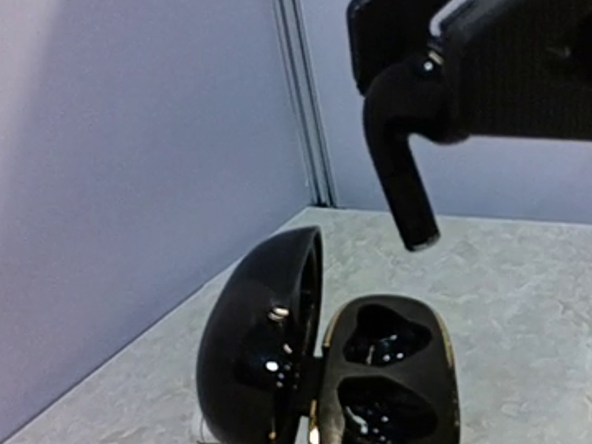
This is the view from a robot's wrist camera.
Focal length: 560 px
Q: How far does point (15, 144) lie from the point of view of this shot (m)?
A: Looks like 0.54 m.
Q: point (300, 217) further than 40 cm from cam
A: Yes.
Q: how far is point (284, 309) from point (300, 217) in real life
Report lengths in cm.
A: About 81 cm, straight-line.
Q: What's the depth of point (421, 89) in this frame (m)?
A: 0.07 m or so.
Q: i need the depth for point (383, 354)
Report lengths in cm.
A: It's about 10 cm away.
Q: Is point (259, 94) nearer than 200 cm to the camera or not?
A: Yes.
